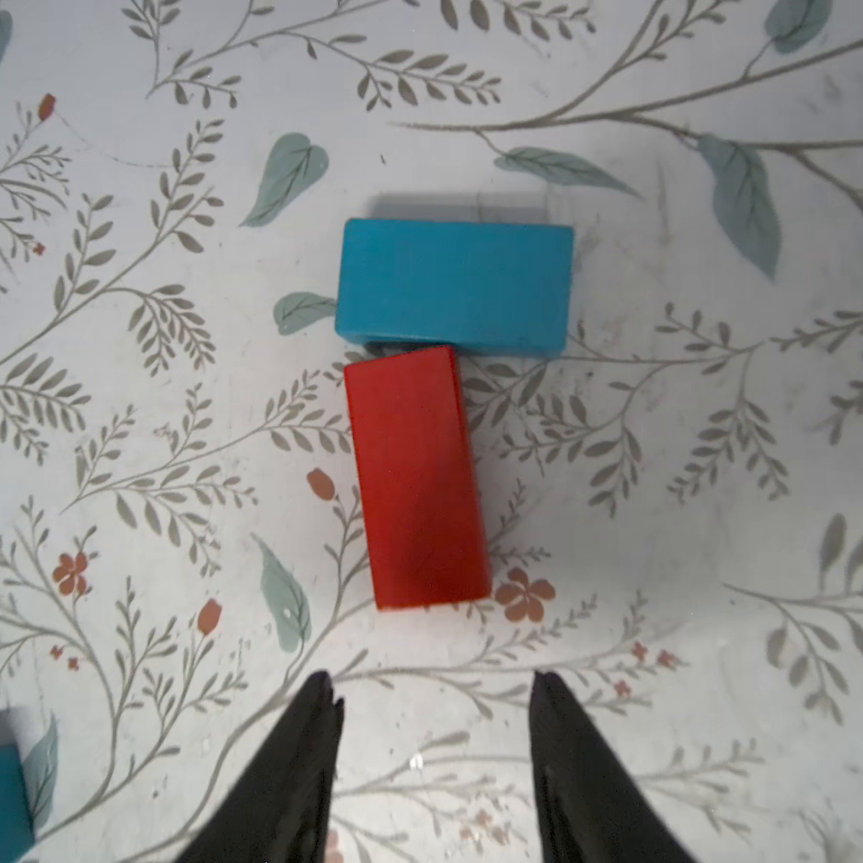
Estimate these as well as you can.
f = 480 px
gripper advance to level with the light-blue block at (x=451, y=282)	2.5 inches.
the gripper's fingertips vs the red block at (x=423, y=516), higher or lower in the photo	Lower.
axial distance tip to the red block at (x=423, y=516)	1.5 inches.
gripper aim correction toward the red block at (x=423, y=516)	0.2 inches to the left; 0.5 inches up.
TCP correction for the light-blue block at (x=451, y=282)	0.1 inches to the right; 2.5 inches up.
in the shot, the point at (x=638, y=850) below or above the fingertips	Below.
